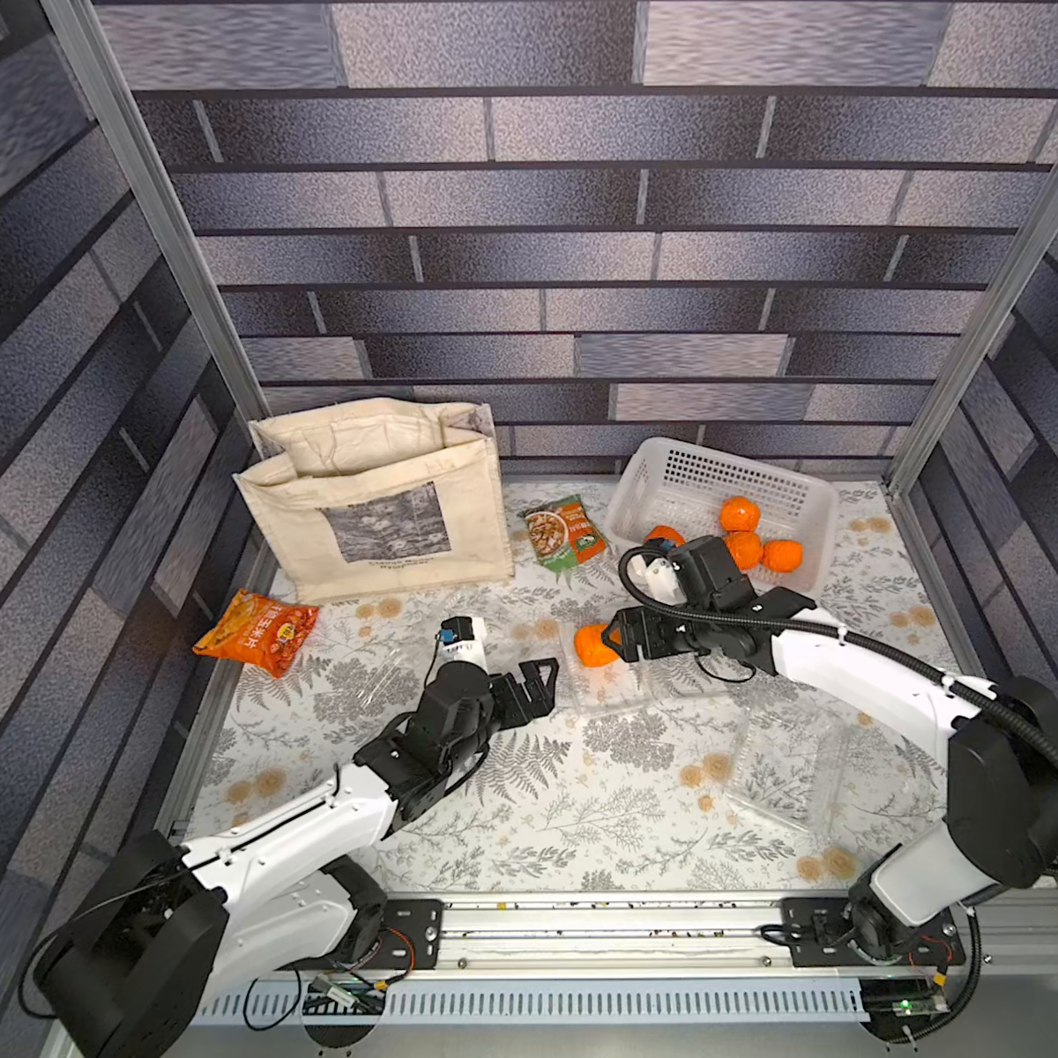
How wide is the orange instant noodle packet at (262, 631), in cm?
13.7
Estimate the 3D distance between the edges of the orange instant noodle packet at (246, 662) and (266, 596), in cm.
10.6
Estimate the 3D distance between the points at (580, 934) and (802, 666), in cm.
44.9
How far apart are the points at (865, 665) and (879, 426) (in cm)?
79.8
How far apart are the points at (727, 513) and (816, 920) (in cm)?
62.2
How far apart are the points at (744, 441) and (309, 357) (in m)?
0.79
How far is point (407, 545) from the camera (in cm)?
100.5
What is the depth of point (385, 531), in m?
0.96
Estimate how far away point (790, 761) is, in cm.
88.9
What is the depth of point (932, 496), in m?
1.20
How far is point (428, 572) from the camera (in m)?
1.07
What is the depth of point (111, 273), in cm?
78.9
